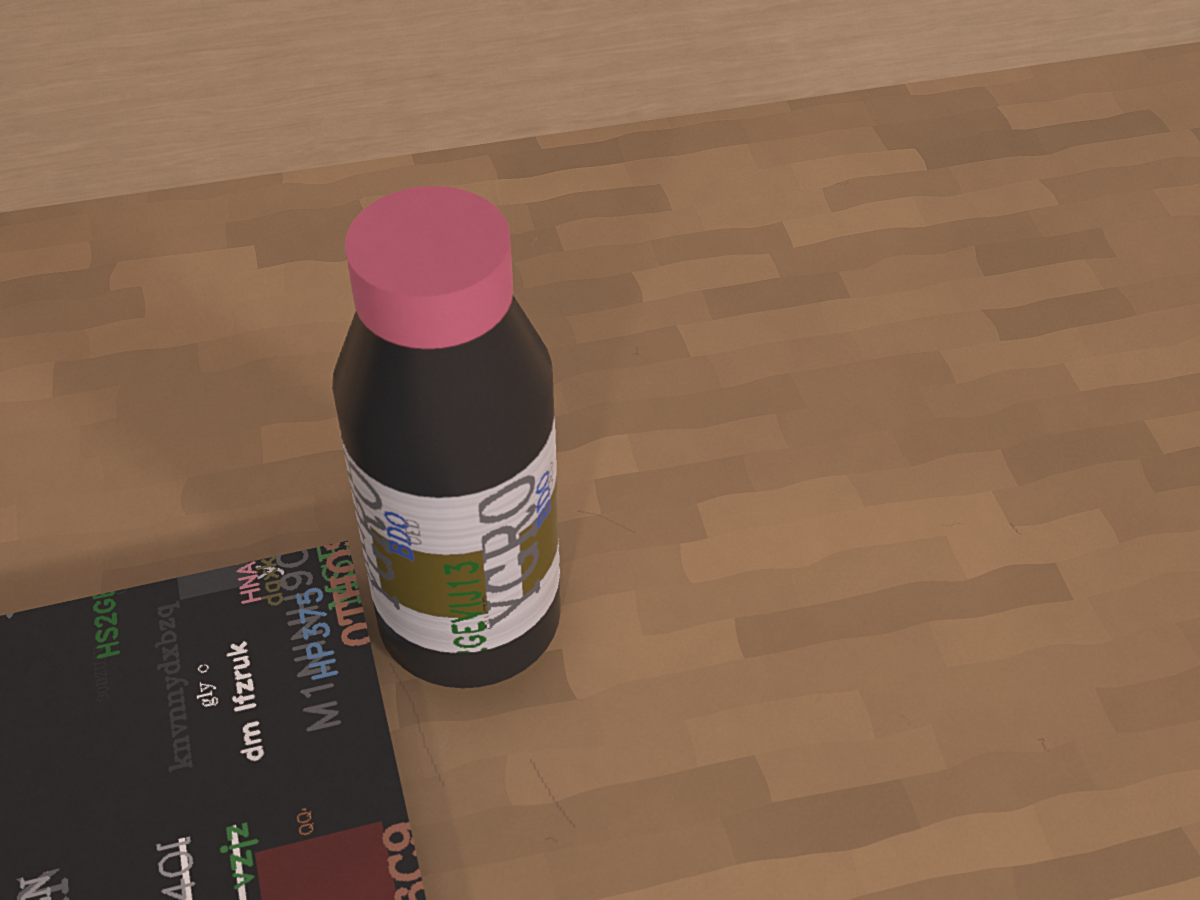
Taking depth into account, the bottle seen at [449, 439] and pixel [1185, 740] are 18.2 cm apart.
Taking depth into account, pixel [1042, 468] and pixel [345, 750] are 19.1 cm apart.
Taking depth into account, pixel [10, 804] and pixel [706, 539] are 17.0 cm apart.
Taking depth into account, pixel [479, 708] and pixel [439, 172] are 19.1 cm apart.
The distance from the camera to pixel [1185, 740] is 34.8 cm.
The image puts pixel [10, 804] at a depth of 32.6 cm.
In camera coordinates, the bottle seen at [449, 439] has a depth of 29.3 cm.
